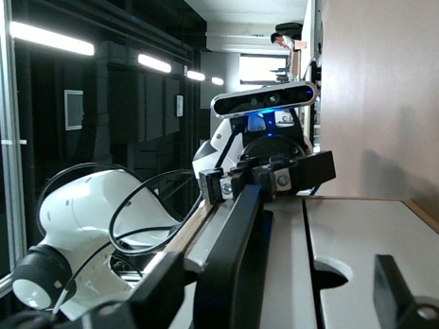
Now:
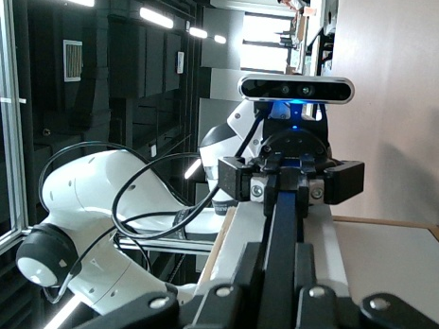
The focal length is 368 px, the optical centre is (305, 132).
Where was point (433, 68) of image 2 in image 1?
[397, 59]
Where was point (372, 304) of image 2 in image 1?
on the gripper
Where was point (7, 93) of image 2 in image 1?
[8, 135]
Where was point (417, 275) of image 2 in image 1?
[382, 230]
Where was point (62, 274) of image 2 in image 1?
[57, 295]
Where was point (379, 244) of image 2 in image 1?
[350, 212]
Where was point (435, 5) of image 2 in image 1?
[394, 4]
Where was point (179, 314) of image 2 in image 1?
on the gripper
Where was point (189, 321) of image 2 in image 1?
on the gripper
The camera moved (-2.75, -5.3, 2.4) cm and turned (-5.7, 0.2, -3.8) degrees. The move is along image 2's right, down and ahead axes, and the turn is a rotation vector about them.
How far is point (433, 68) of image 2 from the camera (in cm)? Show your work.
In image 1: (397, 59)
Lens distortion: small
Without the rotation = (397, 59) rotated by (5.7, -0.2, 3.8) degrees = (404, 27)
Disparity in y = 27 - 68 = -41 px
Pixels from centre = 27 - 132 = -105 px
Depth = (focal length * move down - pixels from centre * move ahead) / disparity = (368 * (-5.3) - (-105) * 2.4) / (-41) = (-1950.4 - (-252)) / (-41) = -1698.4 / (-41) = 41.4 cm
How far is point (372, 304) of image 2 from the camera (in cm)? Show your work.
In image 1: it moves with the camera, so can't triangulate
Estimated depth ≈ 11.0 cm
